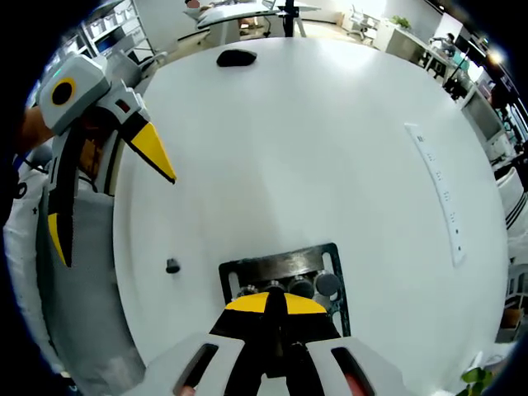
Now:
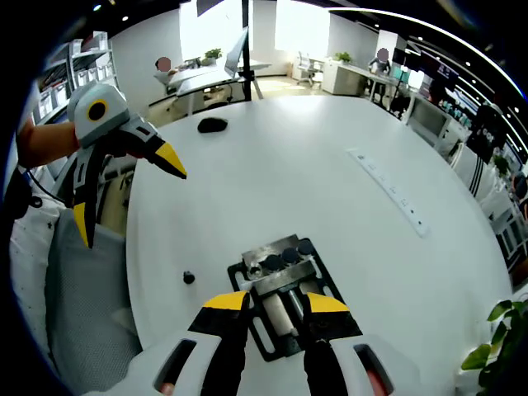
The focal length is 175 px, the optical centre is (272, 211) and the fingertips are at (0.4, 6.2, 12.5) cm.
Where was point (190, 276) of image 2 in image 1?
[175, 267]
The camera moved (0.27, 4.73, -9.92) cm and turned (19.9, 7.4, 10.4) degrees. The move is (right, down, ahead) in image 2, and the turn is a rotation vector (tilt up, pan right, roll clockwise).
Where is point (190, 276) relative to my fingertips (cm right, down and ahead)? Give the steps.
Same point in image 1: (175, 267)
Lens distortion: large, but it mostly cancels out here
Without the rotation = (175, 267) rotated by (-19.9, -7.4, -10.4) degrees = (137, 383)
Shift in y = 383 − 276 = 107 px
Pixels from centre = 383 − 211 = 172 px
Depth = (focal length × move down − pixels from centre × move ahead) ÷ shift = (175 × 4.73 − 172 × (-9.92)) ÷ 107 = (827.75 − (-1706.24)) ÷ 107 = 2533.99 ÷ 107 = 23.7 cm
Right of the camera ≈ -12.6 cm
Down from the camera ≈ 10.0 cm
From the fingertips = (right, down, depth) − fingertips = (-12.6, 10.0, 23.7) − (0.4, 6.2, 12.5) = (-13.0, 3.8, 11.2) cm
Would the fingertips close on that exact spot? no
